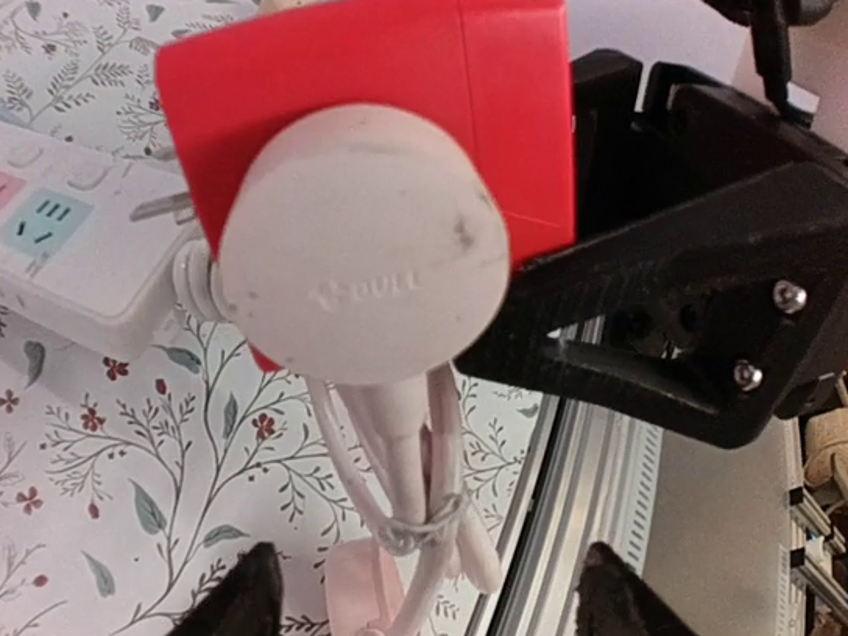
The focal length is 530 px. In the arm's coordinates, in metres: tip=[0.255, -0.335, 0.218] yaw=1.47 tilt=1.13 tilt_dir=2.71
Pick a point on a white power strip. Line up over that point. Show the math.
White power strip: pixel (38, 233)
Spot straight below the gripper: (204, 582)
Offset right in the image ≈ -0.121 m
Offset up in the image ≈ 0.115 m
Image right, in the arm's axes = (cos(yaw), sin(yaw)) = (cos(1.47), sin(1.47)) = (0.101, 0.995)
Image up, in the arm's axes = (-sin(yaw), cos(yaw)) = (-0.995, 0.101)
Move = offset right × image right + offset up × image up = -0.121 × (0.101, 0.995) + 0.115 × (-0.995, 0.101) = (-0.127, -0.109) m
Target = tip + move = (0.255, -0.335) + (-0.127, -0.109) = (0.128, -0.444) m
Length of the move = √((-0.127)² + (-0.109)²) = 0.167 m
Lined up already (within 0.02 m)? 0.167 ≥ 0.02, so no
